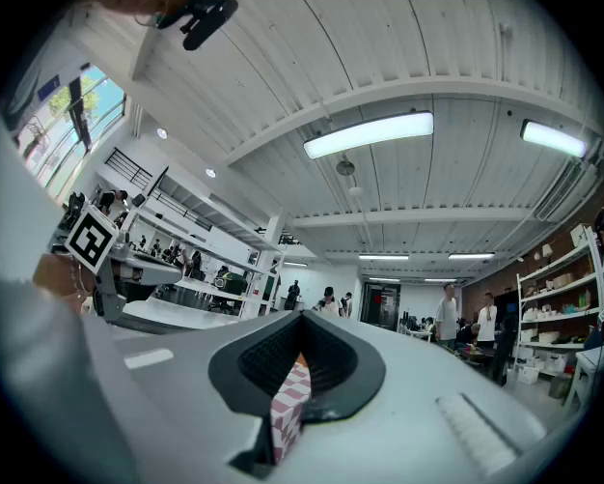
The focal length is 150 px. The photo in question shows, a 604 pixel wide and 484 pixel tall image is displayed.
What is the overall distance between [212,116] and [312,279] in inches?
213.95

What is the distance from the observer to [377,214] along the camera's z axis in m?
2.330

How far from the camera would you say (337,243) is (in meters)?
4.104

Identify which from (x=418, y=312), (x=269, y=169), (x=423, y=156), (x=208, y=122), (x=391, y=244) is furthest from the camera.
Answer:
(x=418, y=312)

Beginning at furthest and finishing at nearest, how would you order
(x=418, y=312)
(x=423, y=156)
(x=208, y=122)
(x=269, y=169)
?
(x=418, y=312) > (x=269, y=169) > (x=208, y=122) > (x=423, y=156)

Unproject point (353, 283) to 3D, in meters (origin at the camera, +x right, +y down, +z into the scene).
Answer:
(1.778, 1.437, 4.769)

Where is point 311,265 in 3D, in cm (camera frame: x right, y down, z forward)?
(37.2, 93.9, 583.4)

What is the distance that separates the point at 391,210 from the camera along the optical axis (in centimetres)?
225.4

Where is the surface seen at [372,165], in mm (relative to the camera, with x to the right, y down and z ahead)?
(898, -966, 1610)

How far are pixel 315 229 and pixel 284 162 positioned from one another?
1.978 m

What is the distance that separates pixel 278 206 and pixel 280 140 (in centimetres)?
144.7

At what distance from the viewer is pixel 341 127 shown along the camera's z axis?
126.9cm

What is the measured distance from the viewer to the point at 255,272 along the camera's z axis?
2.483 m

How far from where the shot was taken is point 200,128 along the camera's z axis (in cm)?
149.3

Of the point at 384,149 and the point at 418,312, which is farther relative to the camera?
the point at 418,312

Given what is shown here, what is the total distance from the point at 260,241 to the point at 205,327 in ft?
4.278

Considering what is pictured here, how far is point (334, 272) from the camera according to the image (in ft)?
17.262

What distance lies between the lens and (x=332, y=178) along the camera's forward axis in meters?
1.983

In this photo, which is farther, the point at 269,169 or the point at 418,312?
the point at 418,312

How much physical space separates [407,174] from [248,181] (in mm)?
2421

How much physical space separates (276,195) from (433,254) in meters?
4.258

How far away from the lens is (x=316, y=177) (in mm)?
2045

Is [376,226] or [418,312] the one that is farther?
[418,312]
